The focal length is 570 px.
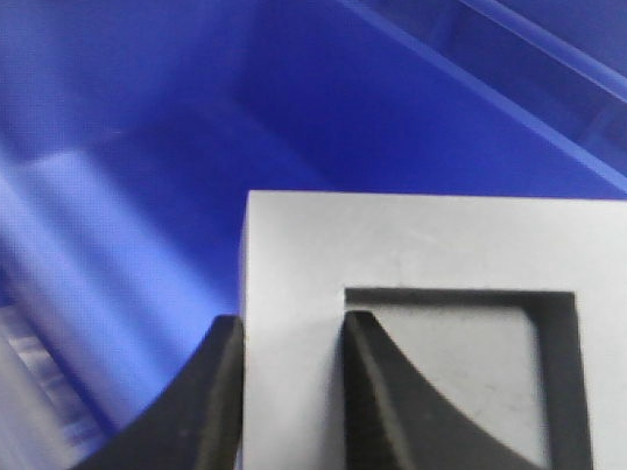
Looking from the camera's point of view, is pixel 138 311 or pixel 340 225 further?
pixel 138 311

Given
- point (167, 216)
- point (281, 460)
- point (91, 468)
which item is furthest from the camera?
point (167, 216)

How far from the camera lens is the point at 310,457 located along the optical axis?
0.376ft

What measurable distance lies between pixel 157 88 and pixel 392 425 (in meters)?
0.524

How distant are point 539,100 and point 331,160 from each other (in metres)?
0.225

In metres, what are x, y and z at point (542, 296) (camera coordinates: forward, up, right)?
(0.137, -0.014, 0.053)

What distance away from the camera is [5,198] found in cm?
26.5

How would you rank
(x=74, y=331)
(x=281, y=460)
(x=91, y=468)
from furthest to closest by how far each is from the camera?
(x=74, y=331)
(x=281, y=460)
(x=91, y=468)

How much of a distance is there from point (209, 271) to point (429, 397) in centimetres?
40.1

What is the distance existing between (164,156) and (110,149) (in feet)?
0.166

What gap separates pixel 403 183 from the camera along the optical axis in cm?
53.0

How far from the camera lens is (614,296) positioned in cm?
13.2

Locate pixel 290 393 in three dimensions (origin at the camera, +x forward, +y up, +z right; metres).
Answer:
(0.118, -0.032, -0.005)

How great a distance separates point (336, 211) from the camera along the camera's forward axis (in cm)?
13.1

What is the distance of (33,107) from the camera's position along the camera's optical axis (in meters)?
0.461

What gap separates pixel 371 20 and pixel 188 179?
219 millimetres

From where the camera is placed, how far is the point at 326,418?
0.387 feet

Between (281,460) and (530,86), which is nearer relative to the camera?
(281,460)

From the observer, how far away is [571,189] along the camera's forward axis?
433 millimetres

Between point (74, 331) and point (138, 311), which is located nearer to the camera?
point (74, 331)

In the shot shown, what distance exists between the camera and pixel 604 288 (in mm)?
132

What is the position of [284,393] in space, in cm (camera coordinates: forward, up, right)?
(11.8, -3.2, -0.6)

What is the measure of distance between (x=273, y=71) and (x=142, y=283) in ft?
0.858
